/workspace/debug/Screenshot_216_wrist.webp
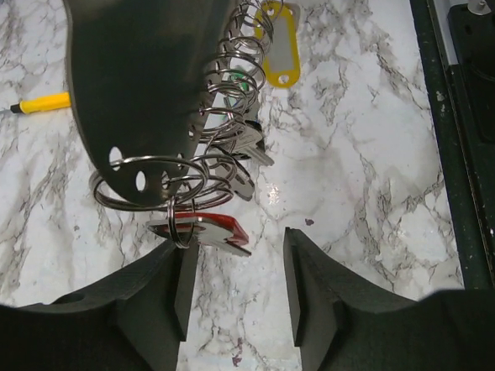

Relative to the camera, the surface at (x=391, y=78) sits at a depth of 39.9 centimetres.
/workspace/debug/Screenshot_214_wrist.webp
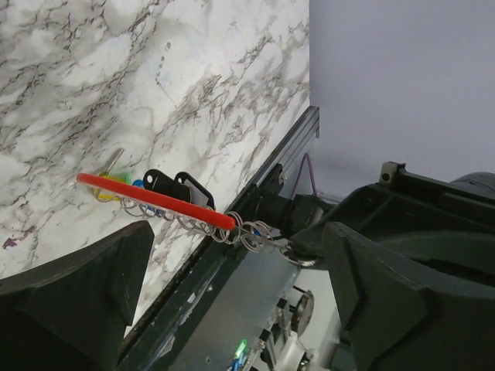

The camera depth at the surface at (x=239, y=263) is 61.6 centimetres.
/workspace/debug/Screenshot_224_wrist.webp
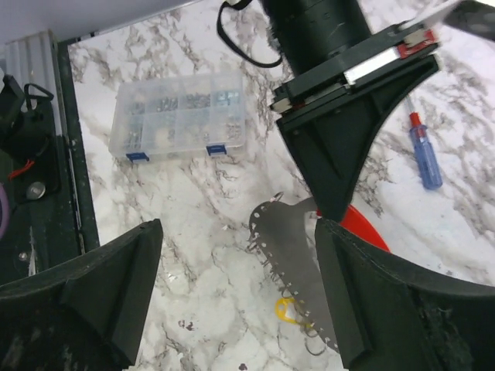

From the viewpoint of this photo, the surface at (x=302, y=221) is 23.3 centimetres away.
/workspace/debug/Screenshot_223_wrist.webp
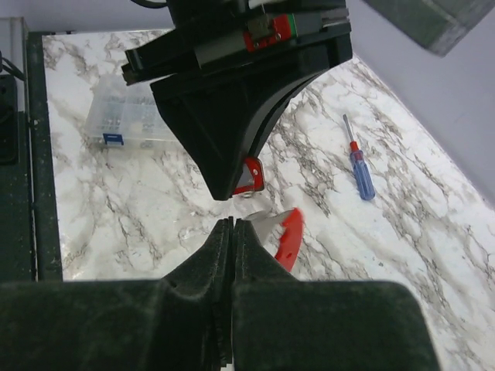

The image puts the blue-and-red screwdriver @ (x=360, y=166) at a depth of 53.6 centimetres.
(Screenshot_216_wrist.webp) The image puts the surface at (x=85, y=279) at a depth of 36.8 centimetres.
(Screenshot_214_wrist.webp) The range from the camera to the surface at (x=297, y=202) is 54.1 centimetres.
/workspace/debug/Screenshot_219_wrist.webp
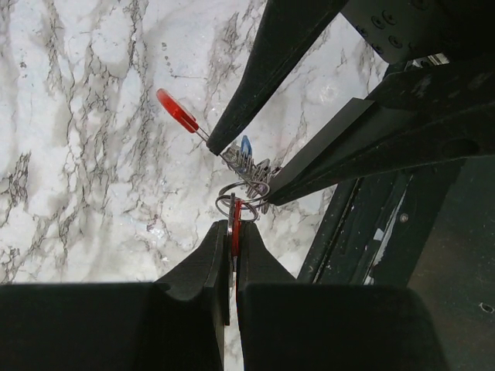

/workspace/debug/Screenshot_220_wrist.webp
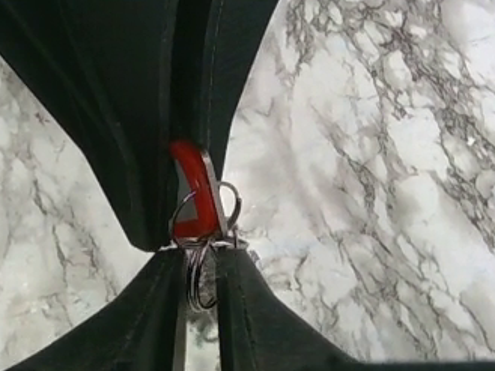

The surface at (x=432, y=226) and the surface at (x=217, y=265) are 32.7 centimetres apart.
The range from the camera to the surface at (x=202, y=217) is 12.3 centimetres.
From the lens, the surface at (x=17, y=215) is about 42.0 centimetres away.
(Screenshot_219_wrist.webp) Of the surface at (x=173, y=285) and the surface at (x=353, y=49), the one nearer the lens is the surface at (x=173, y=285).
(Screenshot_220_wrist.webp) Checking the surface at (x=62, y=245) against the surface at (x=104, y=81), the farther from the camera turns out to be the surface at (x=62, y=245).
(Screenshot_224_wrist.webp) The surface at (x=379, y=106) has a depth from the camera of 18.8 centimetres.
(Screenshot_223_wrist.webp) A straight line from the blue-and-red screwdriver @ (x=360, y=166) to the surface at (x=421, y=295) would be 22.5 centimetres long.
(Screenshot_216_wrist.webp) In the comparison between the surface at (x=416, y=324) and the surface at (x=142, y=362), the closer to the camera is the surface at (x=416, y=324).
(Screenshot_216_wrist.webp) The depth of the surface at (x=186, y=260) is 12.7 centimetres.
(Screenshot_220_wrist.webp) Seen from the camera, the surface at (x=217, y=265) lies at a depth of 13.5 centimetres.
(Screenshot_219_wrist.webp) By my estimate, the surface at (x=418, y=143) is 8.8 centimetres from the camera.
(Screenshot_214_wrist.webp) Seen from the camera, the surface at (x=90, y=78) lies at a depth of 25.1 centimetres.
